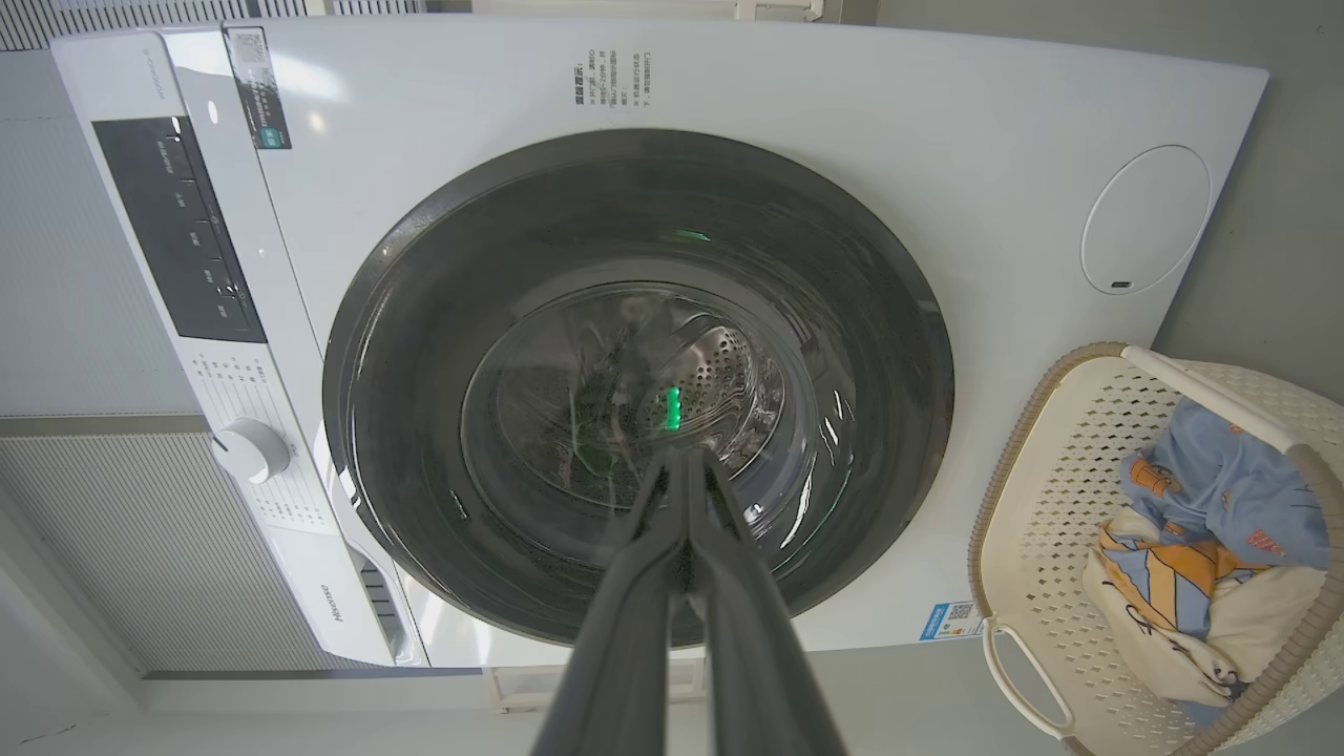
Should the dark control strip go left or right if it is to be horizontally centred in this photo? right
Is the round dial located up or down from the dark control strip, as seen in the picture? down
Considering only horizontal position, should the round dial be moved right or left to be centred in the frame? right
